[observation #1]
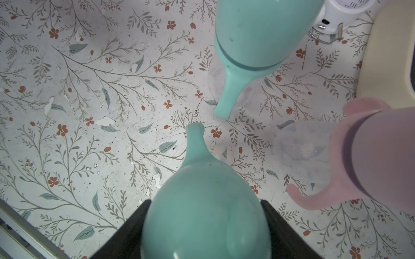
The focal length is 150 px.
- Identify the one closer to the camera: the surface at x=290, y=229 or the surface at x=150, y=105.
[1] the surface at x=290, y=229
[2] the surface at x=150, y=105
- [1]
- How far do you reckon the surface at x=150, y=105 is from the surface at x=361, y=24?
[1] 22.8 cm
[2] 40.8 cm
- [2]
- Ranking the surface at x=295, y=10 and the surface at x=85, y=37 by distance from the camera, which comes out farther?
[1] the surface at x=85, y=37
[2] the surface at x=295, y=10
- [1]
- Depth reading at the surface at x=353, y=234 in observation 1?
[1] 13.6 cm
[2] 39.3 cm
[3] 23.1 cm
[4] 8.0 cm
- [3]
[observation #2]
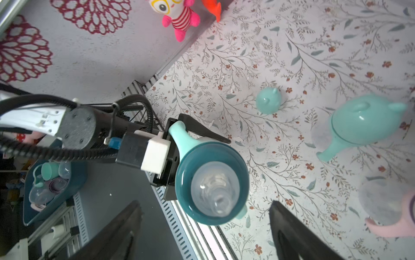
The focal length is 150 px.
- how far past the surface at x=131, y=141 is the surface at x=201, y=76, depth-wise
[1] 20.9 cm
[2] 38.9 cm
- [2]
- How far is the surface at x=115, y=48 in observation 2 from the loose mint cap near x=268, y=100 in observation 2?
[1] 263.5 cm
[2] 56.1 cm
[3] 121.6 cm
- [2]
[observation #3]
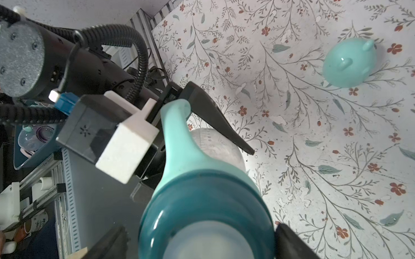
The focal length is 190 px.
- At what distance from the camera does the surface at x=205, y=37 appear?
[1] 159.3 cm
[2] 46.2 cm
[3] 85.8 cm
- [2]
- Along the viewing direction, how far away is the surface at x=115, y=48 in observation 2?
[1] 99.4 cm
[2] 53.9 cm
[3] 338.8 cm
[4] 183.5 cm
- [2]
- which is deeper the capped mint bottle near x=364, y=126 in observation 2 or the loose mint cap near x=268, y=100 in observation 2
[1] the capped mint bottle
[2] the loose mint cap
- [2]
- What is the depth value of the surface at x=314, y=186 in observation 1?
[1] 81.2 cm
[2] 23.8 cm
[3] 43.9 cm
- [2]
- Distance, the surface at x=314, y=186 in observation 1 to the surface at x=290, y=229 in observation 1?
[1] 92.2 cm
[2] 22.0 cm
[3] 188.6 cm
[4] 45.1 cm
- [2]
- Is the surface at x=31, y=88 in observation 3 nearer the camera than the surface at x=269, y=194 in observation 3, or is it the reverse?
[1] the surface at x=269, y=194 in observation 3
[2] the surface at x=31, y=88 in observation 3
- [2]
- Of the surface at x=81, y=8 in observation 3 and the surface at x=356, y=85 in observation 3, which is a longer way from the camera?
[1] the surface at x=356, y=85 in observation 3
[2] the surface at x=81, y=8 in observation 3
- [2]
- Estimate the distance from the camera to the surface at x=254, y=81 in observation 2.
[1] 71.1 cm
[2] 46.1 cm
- [2]
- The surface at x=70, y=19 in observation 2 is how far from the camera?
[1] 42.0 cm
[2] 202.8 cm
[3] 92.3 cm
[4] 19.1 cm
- [1]
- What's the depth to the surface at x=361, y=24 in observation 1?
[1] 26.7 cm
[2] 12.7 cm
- [1]
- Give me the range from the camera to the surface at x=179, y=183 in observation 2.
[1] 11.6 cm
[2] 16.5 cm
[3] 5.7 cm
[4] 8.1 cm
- [1]
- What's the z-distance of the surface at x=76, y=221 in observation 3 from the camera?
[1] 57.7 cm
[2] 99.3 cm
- [1]
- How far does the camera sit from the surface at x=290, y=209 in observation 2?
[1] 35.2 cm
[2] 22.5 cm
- [1]
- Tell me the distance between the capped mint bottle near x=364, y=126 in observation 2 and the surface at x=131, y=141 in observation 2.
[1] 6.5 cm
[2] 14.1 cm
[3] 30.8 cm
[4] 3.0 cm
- [3]
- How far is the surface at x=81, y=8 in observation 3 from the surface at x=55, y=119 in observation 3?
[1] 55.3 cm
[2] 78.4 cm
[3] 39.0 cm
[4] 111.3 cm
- [1]
